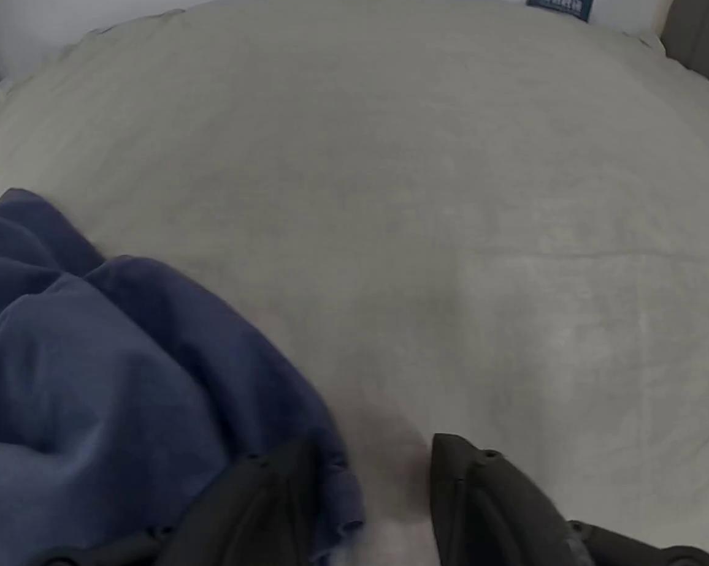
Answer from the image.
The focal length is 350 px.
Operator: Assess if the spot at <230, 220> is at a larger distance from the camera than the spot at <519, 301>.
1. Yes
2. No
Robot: 1. Yes
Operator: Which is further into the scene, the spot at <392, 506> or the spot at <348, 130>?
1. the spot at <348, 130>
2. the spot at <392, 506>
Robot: 1. the spot at <348, 130>
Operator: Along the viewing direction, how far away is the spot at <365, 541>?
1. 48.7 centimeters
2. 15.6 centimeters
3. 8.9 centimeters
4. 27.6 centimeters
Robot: 3. 8.9 centimeters
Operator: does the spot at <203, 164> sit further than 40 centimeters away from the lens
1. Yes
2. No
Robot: 2. No
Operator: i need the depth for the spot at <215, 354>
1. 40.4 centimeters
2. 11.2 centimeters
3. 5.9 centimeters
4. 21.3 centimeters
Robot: 2. 11.2 centimeters
